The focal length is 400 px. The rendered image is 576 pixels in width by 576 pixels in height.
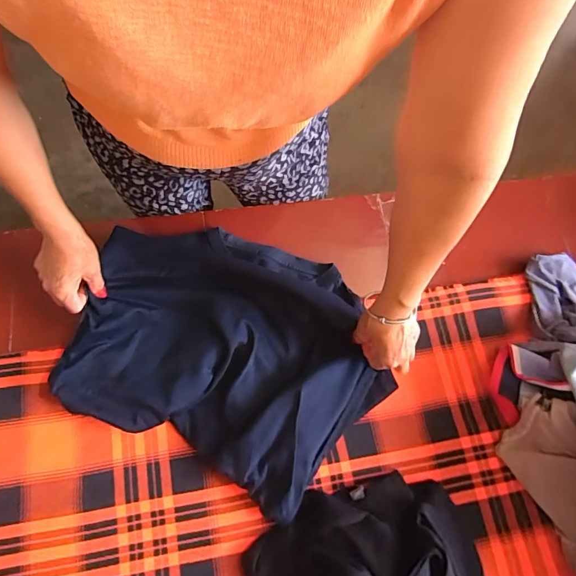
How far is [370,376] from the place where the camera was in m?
0.626

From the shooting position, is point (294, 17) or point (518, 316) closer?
point (294, 17)

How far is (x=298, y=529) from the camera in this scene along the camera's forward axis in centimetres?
56.7

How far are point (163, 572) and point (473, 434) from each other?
44.9cm

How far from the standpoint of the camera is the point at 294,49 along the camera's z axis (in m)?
0.227

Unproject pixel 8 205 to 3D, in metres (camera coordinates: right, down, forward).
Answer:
(-0.820, -0.243, 1.046)

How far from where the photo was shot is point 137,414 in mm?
531

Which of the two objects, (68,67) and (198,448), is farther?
(198,448)

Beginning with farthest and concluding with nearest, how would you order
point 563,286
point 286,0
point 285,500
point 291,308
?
point 563,286
point 291,308
point 285,500
point 286,0

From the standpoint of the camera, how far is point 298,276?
0.644 m

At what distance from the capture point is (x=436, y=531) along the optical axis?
56.7 centimetres

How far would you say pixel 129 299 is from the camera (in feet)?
1.818

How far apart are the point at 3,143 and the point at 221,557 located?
554 mm

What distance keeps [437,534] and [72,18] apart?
2.123ft

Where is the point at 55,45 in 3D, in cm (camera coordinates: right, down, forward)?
(-14.9, -15.5, 21.7)

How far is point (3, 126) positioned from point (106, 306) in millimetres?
272

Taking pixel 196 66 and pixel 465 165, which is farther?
pixel 465 165

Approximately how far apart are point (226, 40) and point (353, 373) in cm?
48.6

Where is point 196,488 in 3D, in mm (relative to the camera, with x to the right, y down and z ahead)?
(-129, 257, 568)

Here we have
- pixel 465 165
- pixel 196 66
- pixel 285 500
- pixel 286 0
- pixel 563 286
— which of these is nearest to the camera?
pixel 286 0

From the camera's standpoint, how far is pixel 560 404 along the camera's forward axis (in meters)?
0.587

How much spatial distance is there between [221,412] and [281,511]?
0.440 feet

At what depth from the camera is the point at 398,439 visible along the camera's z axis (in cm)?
62.7
